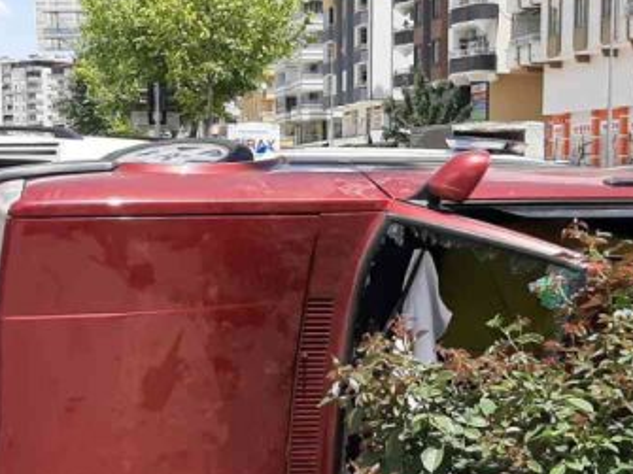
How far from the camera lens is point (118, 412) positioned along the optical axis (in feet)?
11.5

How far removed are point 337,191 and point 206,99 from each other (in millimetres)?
50389

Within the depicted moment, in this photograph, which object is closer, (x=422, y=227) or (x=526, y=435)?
(x=526, y=435)

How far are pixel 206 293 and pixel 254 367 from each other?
258 mm

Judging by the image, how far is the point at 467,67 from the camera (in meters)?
63.3

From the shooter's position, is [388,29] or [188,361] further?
[388,29]

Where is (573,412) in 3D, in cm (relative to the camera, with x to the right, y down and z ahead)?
(47, 32, 225)

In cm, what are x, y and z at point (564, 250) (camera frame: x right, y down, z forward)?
(66, 4, 331)

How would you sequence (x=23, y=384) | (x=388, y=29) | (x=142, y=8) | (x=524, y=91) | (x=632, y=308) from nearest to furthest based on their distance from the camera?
1. (x=632, y=308)
2. (x=23, y=384)
3. (x=142, y=8)
4. (x=524, y=91)
5. (x=388, y=29)

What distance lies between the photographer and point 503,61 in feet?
203

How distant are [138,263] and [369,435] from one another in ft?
3.43

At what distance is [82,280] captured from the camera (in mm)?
3468

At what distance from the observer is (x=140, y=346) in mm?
3490

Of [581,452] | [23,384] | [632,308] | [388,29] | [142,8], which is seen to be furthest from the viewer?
[388,29]

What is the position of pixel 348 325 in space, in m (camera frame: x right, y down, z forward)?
(0.09, 0.26, 3.53)

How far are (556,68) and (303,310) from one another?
176ft

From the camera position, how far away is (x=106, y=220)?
3.47m

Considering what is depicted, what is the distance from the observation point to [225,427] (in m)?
3.56

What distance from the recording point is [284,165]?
241 inches

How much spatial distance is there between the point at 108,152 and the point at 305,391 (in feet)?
15.3

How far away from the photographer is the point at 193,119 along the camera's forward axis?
5403 cm

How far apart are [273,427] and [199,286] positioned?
1.57ft
